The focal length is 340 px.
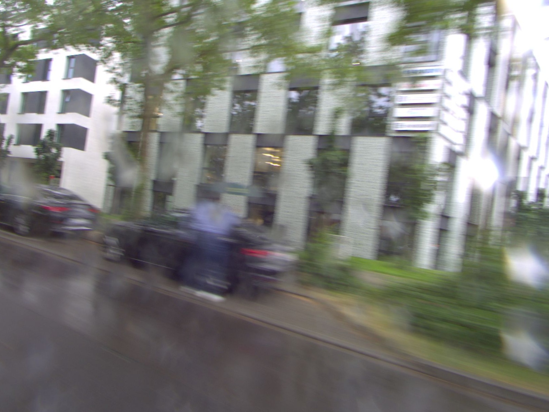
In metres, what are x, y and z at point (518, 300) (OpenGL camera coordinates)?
(3.38, -1.27, -4.88)

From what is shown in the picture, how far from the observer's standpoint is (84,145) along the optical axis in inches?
1187

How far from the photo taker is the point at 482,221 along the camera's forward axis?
20.4 feet

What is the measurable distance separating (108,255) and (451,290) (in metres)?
6.81

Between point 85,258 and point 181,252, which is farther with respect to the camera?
point 85,258

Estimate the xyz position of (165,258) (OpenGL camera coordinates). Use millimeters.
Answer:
(-2128, -984, -6447)

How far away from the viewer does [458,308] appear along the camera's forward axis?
4.95 metres

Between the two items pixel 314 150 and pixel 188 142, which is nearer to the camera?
pixel 314 150

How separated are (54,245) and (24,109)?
33.2m

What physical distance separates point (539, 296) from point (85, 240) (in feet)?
35.2

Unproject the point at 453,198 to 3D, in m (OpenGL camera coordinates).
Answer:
(10.23, 0.40, -20.03)

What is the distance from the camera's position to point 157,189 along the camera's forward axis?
24.6m

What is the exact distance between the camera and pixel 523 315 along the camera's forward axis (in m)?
4.82

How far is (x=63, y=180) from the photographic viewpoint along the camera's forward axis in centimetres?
2912

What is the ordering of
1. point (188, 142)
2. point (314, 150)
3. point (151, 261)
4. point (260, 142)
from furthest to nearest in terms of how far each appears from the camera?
1. point (188, 142)
2. point (260, 142)
3. point (314, 150)
4. point (151, 261)

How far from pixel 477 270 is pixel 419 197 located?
28.2 feet

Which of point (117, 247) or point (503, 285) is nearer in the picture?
point (503, 285)

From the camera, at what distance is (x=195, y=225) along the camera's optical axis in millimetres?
5640

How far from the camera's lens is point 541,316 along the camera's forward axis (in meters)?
4.58

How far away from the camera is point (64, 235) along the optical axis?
409 inches

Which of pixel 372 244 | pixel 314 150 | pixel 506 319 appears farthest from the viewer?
pixel 314 150

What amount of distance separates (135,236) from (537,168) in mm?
38892

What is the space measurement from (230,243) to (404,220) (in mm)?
14124
